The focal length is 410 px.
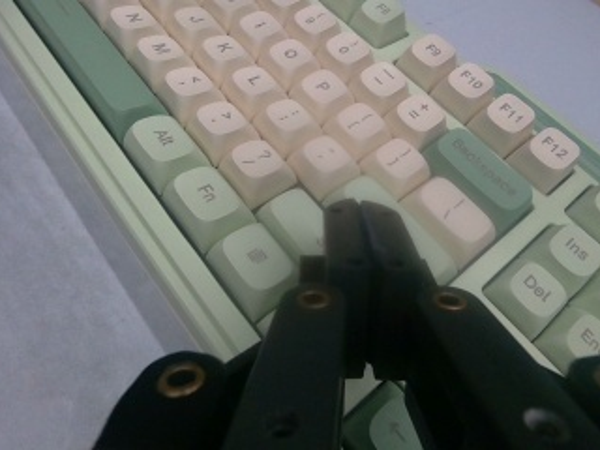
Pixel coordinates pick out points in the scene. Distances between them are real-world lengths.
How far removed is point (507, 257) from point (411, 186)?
0.117 ft

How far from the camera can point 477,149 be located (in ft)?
0.424

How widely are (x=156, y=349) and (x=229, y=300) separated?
0.030m

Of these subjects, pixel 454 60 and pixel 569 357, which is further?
pixel 454 60

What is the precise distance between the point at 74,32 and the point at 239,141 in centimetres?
7.1

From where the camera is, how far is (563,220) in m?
0.127

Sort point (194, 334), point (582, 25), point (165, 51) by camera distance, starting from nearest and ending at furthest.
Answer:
point (194, 334)
point (165, 51)
point (582, 25)

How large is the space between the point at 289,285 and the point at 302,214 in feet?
0.059

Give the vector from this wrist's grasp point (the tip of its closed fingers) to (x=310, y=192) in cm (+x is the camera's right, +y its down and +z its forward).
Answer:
(-1.2, -1.6, 1.2)

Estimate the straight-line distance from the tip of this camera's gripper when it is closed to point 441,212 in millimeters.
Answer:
29

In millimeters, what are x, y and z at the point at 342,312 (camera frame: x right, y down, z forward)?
(7, 15, 68)

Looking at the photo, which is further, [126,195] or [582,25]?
[582,25]

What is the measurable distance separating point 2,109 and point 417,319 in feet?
0.537

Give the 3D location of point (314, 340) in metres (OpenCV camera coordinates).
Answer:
(0.002, 0.018, 0.063)

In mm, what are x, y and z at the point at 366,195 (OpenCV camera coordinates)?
(20, -9, 121)

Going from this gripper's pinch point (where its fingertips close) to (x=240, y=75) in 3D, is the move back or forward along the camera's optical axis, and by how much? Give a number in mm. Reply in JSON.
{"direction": "forward", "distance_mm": 27}

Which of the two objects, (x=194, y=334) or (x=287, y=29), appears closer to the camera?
(x=194, y=334)

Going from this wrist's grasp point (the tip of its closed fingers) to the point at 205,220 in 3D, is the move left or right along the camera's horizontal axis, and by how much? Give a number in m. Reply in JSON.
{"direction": "left", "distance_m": 0.040}

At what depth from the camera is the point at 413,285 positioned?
0.243 ft

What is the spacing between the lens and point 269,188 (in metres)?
0.118

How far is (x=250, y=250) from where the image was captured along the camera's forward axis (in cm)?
10.6

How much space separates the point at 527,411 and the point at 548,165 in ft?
0.348

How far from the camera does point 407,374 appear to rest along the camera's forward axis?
0.075 meters

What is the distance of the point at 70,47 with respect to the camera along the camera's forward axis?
13.6 cm

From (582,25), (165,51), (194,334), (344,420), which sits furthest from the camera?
(582,25)

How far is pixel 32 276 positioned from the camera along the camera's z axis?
0.404ft

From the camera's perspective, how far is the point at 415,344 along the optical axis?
0.234 feet
